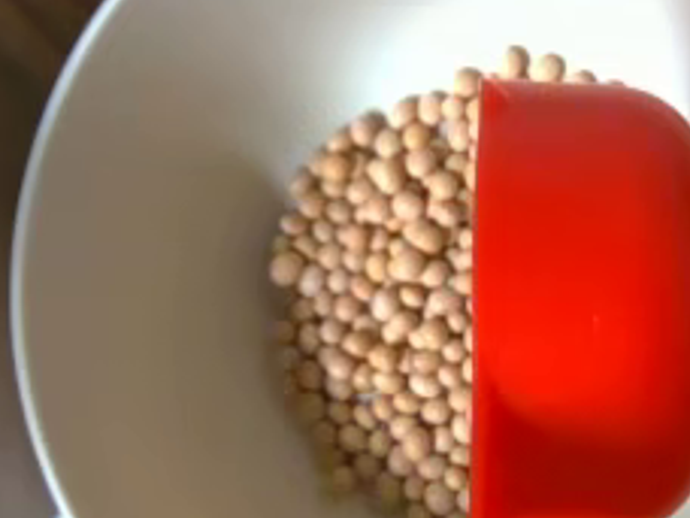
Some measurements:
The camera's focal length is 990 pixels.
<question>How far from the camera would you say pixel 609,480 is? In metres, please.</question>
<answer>~0.090m</answer>
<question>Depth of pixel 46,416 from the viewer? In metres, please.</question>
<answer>~0.196m</answer>
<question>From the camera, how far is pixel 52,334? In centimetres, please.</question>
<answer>~20.1cm</answer>
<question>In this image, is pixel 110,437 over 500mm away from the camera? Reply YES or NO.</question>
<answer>NO</answer>
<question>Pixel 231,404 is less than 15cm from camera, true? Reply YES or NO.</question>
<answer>NO</answer>
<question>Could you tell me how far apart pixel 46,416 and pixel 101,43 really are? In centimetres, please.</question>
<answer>~7.1cm</answer>
